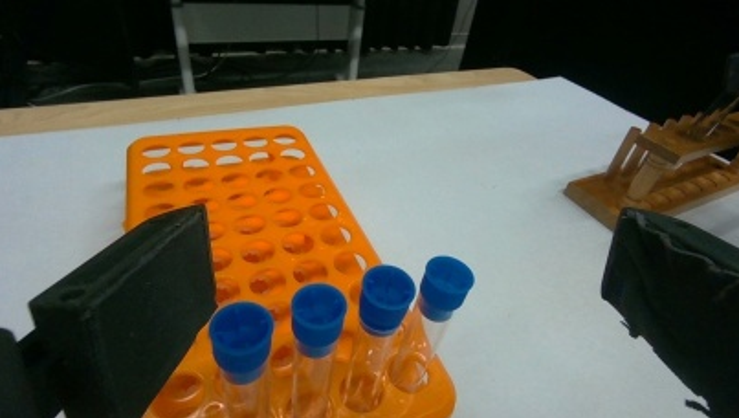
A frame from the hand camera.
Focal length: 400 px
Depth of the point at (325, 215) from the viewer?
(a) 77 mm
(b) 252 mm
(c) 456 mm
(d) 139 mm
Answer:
b
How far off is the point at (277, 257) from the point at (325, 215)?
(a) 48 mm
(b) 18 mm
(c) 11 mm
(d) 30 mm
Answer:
a
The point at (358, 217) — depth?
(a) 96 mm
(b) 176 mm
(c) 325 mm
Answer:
c
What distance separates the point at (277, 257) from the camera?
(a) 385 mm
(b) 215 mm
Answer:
b
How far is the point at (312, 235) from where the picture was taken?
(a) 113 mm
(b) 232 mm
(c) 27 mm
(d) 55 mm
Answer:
b
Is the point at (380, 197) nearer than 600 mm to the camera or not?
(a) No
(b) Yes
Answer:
b
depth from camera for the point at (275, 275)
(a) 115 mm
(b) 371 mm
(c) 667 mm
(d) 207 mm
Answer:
d
